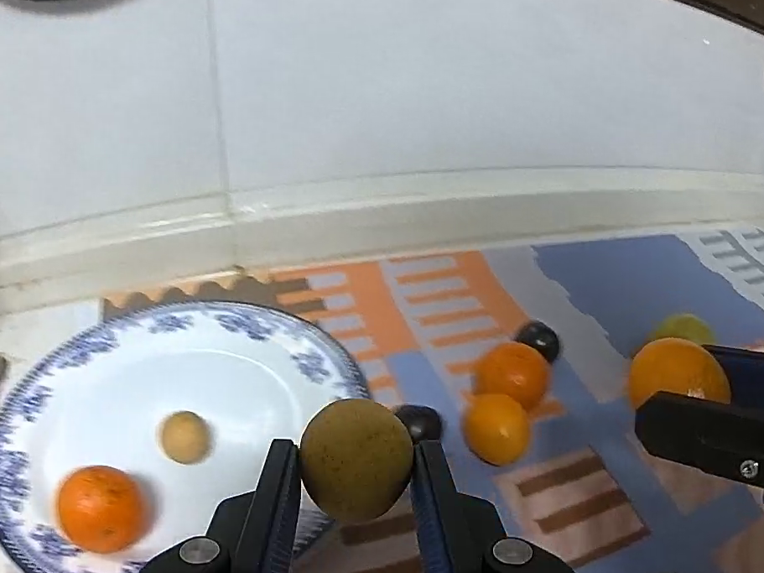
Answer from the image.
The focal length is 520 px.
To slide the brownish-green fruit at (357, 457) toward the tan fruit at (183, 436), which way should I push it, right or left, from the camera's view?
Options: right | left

left

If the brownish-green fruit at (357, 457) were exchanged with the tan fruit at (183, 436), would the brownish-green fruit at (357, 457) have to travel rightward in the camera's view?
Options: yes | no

no

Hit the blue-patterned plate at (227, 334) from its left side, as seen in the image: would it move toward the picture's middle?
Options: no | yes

yes

